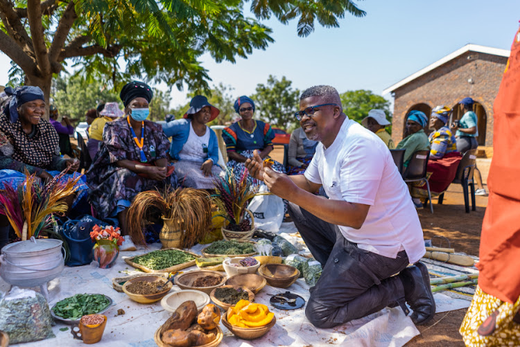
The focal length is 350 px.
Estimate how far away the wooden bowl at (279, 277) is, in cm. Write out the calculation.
Edges: (258, 270), (298, 277)
Real span ≈ 35.2 cm
Apparent span = √((298 − 258)² + (277 − 270)²) = 41 px
Depth = focal length × real span ÷ apparent span = 350 × 35.2 ÷ 41 = 300.5 cm
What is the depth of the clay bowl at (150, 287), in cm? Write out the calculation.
Edges: (122, 287), (172, 287)
Real span ≈ 36.6 cm
Apparent span = 172 − 122 = 50 px
Depth = focal length × real span ÷ apparent span = 350 × 36.6 ÷ 50 = 256.2 cm
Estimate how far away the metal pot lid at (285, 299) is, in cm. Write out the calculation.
Edges: (269, 300), (305, 300)
Real span ≈ 27.3 cm
Apparent span = 305 − 269 = 36 px
Depth = focal length × real span ÷ apparent span = 350 × 27.3 ÷ 36 = 265.4 cm
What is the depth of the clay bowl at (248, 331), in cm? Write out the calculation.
Edges: (221, 317), (273, 326)
Real span ≈ 31.8 cm
Apparent span = √((273 − 221)² + (326 − 317)²) = 53 px
Depth = focal length × real span ÷ apparent span = 350 × 31.8 ÷ 53 = 210.0 cm
